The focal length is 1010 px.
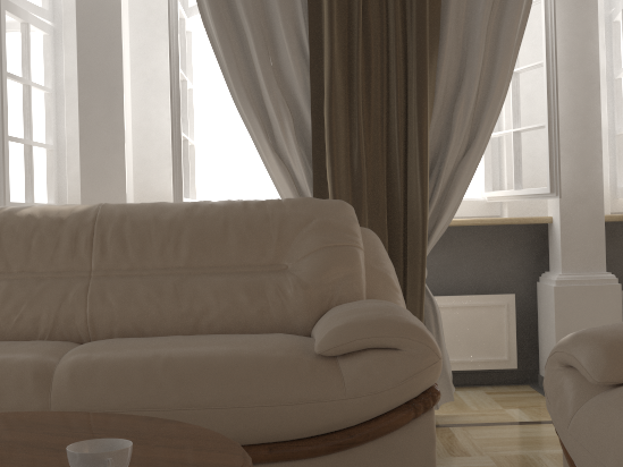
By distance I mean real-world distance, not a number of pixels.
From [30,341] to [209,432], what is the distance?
1.17 meters

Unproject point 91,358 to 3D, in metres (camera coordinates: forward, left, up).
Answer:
(2.76, 0.60, -0.34)

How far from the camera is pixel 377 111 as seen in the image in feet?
13.3

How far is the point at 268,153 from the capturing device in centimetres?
409

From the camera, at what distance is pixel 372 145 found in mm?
4036

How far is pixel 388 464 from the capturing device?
2750mm

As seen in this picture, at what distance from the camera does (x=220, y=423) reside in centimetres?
269

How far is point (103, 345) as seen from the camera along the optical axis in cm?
288

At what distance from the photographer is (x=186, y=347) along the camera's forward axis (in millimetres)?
2813

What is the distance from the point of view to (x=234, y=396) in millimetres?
2690

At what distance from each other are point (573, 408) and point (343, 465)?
76 centimetres

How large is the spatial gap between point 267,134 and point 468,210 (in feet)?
4.23

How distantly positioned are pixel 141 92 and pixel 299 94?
1.04m

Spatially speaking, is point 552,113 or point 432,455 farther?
point 552,113

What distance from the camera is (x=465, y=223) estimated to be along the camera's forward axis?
15.0 feet

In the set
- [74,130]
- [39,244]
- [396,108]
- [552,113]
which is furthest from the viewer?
[74,130]

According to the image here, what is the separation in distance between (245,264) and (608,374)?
4.81 feet

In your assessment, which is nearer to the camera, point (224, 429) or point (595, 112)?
point (224, 429)

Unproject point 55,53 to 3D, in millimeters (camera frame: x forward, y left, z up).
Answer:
(4881, 1248, 875)

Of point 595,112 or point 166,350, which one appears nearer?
point 166,350

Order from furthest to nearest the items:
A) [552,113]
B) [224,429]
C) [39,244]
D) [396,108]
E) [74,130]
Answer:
[74,130], [552,113], [396,108], [39,244], [224,429]

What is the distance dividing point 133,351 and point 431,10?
1991 mm

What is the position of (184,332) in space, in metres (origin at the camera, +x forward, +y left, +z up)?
(3.24, 0.41, -0.32)
